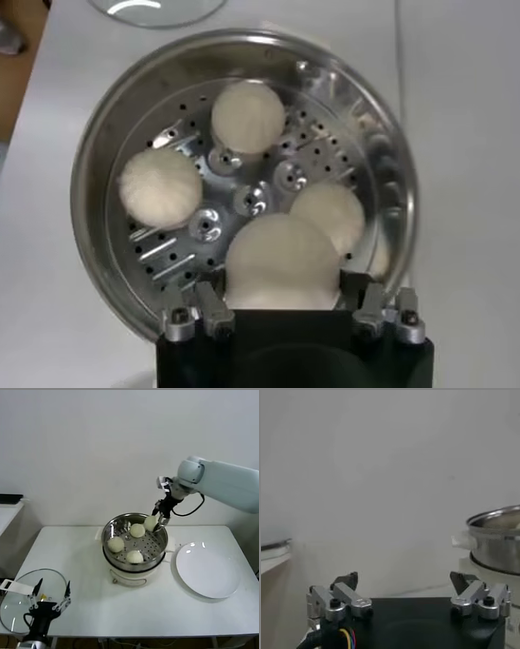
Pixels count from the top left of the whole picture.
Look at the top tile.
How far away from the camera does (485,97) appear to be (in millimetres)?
629

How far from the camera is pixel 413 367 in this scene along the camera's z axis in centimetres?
13.4

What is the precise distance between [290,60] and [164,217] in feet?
0.660

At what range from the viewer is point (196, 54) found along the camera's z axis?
0.331 metres

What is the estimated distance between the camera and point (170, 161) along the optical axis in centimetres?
32.5

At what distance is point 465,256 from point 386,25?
1.446 feet

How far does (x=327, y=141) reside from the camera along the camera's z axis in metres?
0.389

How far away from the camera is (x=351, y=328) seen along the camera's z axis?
0.507ft

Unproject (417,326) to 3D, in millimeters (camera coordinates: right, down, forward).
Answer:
(69, 58, 149)

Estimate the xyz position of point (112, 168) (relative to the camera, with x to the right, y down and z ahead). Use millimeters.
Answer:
(-145, -25, 342)

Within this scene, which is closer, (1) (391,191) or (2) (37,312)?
(1) (391,191)

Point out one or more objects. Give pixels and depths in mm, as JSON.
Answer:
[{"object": "basket", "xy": [125, 126], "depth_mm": 340}]

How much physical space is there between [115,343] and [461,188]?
1.878 feet

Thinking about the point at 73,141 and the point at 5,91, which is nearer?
the point at 73,141

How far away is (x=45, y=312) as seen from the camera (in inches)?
17.33

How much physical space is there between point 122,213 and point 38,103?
0.986 feet

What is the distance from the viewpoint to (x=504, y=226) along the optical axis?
1.839 feet
